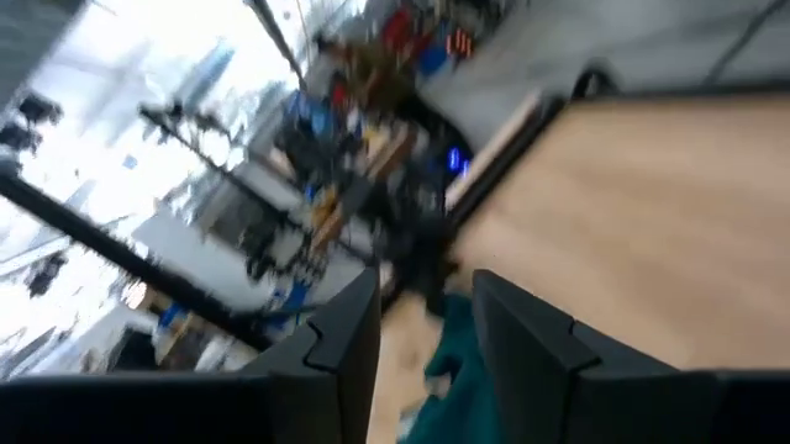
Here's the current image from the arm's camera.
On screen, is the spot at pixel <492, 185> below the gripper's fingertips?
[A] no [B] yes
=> A
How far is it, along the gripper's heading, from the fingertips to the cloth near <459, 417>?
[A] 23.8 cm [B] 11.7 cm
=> A
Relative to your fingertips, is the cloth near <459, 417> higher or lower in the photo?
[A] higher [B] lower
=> B
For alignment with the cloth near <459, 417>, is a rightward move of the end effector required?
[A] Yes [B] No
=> A
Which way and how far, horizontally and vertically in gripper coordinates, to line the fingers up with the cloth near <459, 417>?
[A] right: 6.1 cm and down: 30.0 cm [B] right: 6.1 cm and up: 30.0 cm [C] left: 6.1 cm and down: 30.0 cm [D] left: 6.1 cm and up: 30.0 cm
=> A
